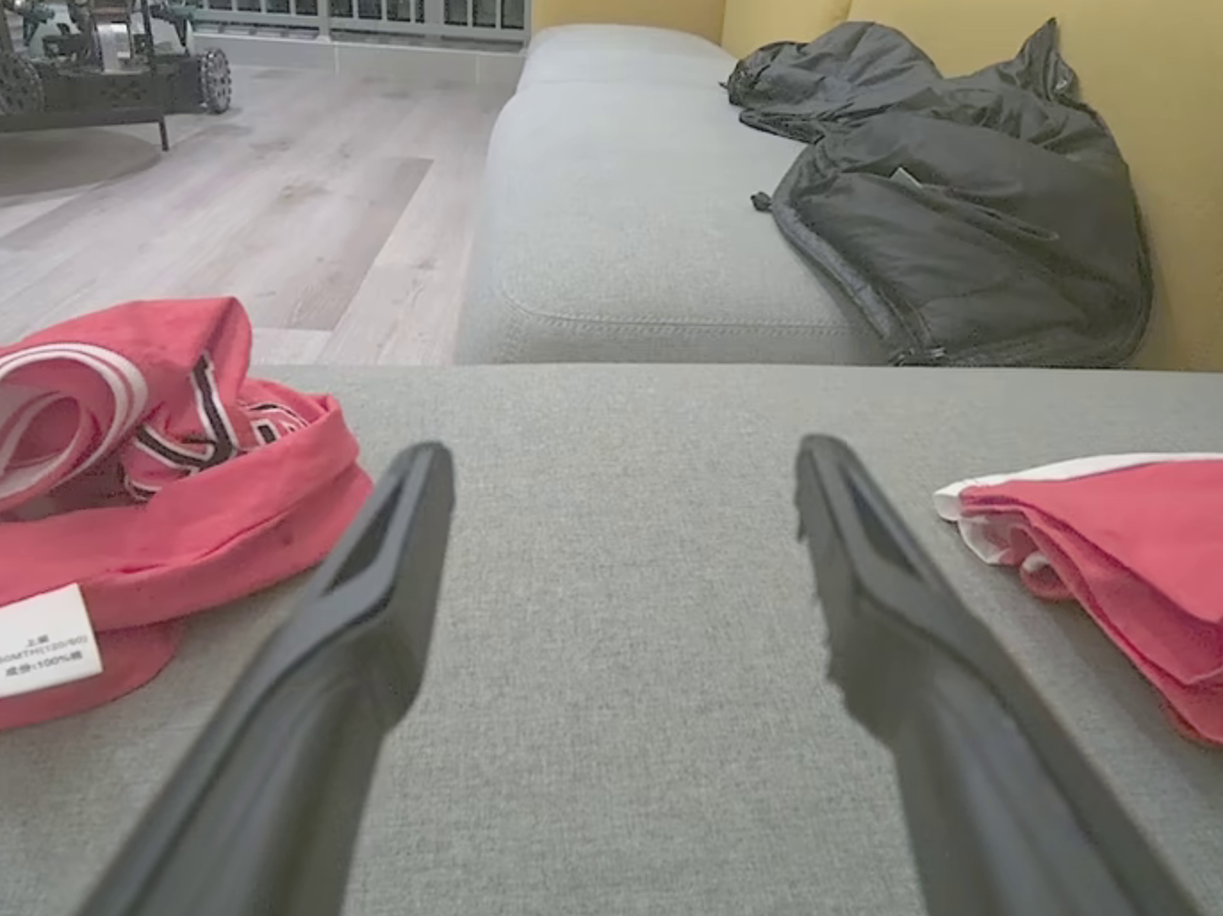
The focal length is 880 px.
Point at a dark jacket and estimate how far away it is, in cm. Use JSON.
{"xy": [954, 189], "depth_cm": 72.1}
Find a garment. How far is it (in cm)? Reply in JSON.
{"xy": [75, 457], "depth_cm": 27.7}
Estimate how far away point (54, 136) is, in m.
2.355
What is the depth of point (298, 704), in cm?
7.0
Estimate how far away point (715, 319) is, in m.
0.682
